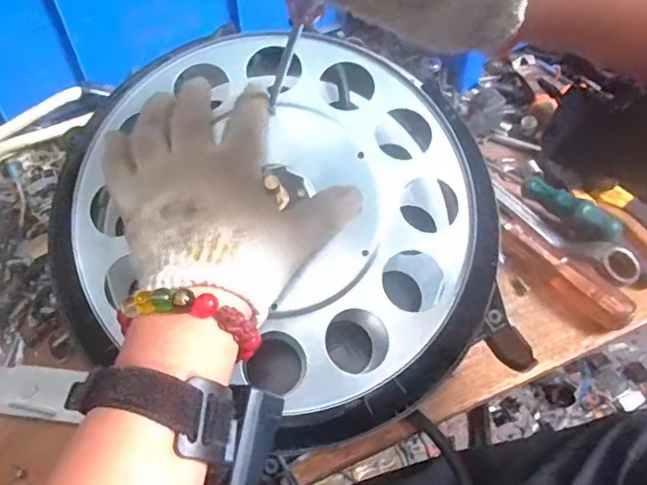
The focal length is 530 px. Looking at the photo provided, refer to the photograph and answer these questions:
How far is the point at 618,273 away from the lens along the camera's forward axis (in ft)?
1.45

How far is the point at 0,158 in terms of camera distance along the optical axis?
0.53 meters

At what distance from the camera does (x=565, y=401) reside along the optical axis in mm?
1152

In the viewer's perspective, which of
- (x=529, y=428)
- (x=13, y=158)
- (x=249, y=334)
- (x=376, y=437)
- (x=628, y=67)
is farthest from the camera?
(x=529, y=428)

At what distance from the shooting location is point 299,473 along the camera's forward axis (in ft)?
1.19

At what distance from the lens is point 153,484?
0.733ft

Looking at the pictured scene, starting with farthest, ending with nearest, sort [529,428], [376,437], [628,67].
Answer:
[529,428] > [376,437] > [628,67]

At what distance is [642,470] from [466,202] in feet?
0.77

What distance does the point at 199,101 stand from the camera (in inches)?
13.74

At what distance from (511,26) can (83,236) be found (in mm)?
278

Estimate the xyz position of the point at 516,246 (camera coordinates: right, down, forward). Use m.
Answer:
(0.164, 0.003, 0.465)

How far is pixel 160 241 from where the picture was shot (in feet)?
0.95

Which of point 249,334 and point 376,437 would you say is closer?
point 249,334

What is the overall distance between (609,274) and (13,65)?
0.60 m

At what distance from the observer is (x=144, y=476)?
0.22 metres

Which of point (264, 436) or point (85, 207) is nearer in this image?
point (264, 436)

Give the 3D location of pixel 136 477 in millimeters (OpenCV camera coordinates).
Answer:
(-79, 99, 220)

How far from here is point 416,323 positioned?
34.0 centimetres

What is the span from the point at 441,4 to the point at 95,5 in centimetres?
45.0

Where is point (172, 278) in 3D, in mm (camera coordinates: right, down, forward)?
(-79, 19, 273)

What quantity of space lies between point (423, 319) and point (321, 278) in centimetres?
6.9

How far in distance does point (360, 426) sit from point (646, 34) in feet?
0.93

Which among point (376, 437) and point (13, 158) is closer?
point (376, 437)
